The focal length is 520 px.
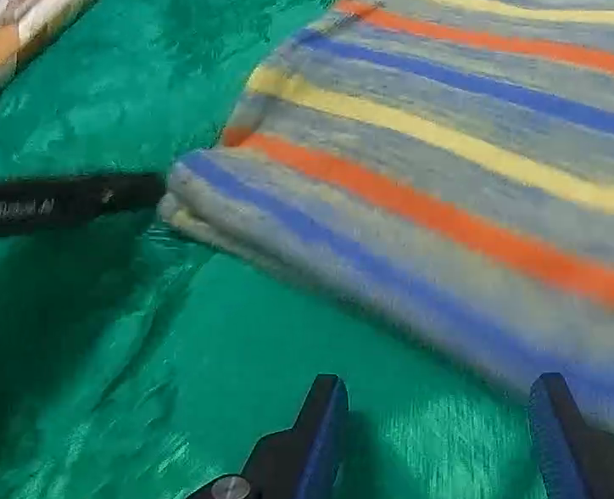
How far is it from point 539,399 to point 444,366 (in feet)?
0.133

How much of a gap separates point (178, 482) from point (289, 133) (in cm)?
13.5

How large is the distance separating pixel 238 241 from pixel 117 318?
0.063m

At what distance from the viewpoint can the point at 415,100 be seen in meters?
0.188

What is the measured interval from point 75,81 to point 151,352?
299mm

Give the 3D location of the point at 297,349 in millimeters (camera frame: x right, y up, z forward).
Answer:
(-4, -31, 165)

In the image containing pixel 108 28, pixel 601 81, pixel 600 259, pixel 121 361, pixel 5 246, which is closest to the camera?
pixel 600 259

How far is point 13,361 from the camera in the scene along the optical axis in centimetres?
22.1

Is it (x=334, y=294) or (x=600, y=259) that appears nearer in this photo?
(x=600, y=259)

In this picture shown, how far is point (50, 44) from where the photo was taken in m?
0.525

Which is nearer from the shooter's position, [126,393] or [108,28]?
[126,393]

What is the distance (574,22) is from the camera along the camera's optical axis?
0.183 m

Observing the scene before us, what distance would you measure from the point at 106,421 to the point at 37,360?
0.060 metres

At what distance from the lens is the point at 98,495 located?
0.165 meters

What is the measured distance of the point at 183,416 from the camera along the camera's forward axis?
0.168m

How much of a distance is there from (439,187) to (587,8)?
0.379 ft

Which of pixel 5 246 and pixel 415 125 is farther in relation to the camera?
pixel 5 246

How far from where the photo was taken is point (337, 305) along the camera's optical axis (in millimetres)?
167

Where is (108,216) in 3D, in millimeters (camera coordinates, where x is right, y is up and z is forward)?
(-99, 16, 246)

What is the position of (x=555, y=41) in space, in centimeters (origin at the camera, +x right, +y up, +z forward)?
(9.5, 8.4, 18.0)

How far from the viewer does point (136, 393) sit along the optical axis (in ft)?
0.596

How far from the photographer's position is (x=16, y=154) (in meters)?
0.359

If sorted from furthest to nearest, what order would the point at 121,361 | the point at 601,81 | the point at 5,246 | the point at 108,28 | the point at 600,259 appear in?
the point at 108,28 → the point at 5,246 → the point at 121,361 → the point at 601,81 → the point at 600,259
